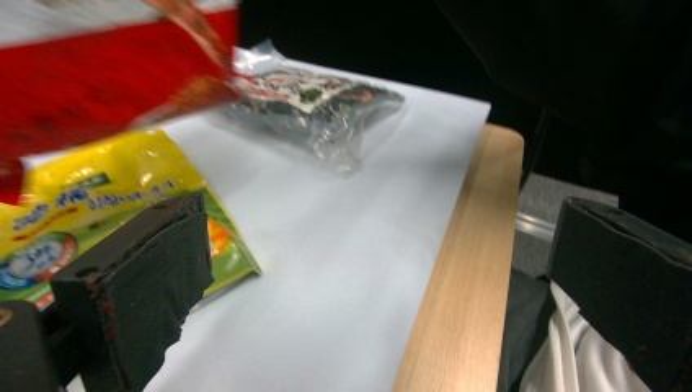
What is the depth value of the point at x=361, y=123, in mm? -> Depth: 359 mm.
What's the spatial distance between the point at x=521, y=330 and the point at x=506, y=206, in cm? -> About 11.8 cm apart.
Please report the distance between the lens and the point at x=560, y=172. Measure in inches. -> 47.0 in, roughly.
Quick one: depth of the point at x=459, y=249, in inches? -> 11.8 in.
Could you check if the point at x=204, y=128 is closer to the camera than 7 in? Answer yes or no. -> no
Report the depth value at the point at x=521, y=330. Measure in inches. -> Maybe 11.3 in.
